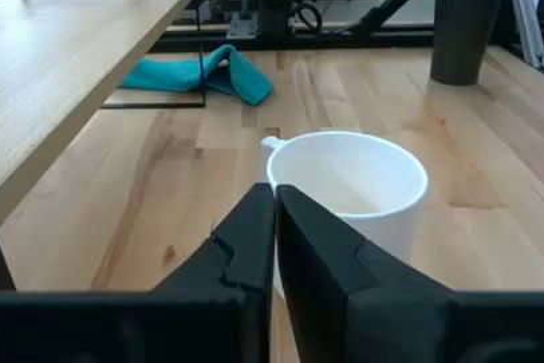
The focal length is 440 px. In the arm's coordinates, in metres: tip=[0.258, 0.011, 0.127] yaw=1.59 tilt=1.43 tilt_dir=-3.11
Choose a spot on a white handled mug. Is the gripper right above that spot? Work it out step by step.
White handled mug: pixel (357, 173)
Spot straight below the gripper: below the image
Gap right in the image ≈ 0.064 m
Gap up in the image ≈ 0.143 m
Image right, in the arm's axes = (cos(yaw), sin(yaw)) = (cos(1.59), sin(1.59)) = (-0.019, 1.000)
Image up, in the arm's axes = (-sin(yaw), cos(yaw)) = (-1.000, -0.019)
Move = gap right × image right + gap up × image up = 0.064 × (-0.019, 1.000) + 0.143 × (-1.000, -0.019) = (-0.144, 0.061) m
Target = tip + move = (0.258, 0.011) + (-0.144, 0.061) = (0.114, 0.072) m
Length of the move = √((-0.144)² + 0.061²) = 0.156 m
Lined up (within 0.02 m)? 0.156 ≥ 0.02, so no
